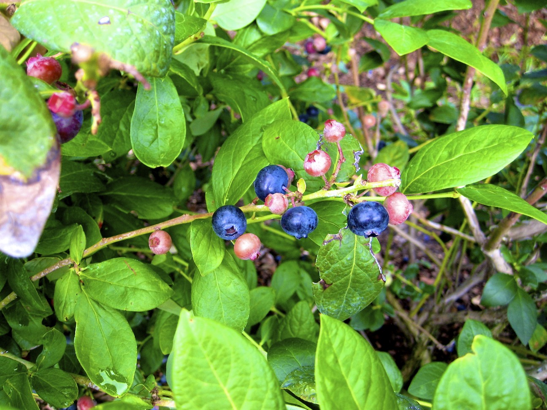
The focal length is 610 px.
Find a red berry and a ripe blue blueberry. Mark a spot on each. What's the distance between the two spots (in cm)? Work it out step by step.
Red berry: at (44, 68), depth: about 18.8 cm
Ripe blue blueberry: at (367, 219), depth: about 20.3 cm
Gap across the image: about 11.3 cm
Depth gap = 20.3 - 18.8 = 1.5 cm
Distance = sqrt(gap across the image^2 + depth gap^2) = sqrt(11.3^2 + 1.5^2) = 11.4 cm
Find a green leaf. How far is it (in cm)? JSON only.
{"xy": [459, 157], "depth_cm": 22.8}
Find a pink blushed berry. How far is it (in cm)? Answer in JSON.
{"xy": [382, 176], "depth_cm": 21.1}
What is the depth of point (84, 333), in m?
0.235
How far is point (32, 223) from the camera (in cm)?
15.0
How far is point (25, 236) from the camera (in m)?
0.149
